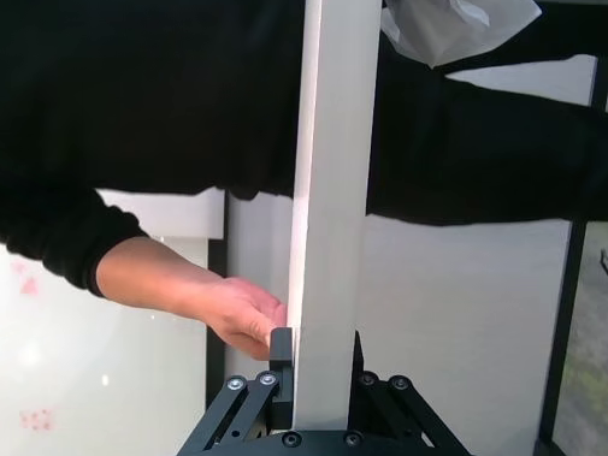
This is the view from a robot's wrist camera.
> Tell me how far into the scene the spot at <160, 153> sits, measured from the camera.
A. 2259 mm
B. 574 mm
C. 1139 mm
B
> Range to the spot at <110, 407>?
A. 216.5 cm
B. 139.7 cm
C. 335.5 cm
B
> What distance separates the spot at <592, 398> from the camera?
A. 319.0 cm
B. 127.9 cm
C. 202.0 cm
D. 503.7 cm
B
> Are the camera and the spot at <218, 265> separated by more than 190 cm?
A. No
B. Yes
A
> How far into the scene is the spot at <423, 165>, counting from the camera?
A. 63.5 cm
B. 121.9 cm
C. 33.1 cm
A
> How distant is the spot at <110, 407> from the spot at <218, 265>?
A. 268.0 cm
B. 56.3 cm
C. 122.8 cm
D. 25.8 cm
B
